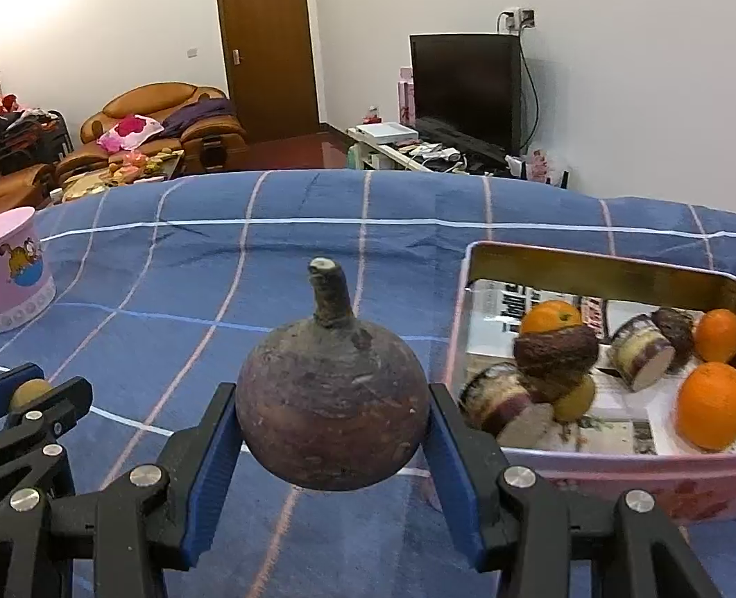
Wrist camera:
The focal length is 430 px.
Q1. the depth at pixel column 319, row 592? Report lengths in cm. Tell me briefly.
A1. Approximately 13.1 cm.

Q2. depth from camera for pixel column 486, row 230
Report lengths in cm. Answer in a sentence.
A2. I'd say 28.6 cm.

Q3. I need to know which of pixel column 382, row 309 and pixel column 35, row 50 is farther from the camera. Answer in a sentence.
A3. Pixel column 35, row 50 is more distant.

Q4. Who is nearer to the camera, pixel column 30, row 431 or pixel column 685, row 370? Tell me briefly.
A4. Pixel column 30, row 431, by the look of it.

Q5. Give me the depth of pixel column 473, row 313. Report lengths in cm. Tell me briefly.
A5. Looks like 25.9 cm.

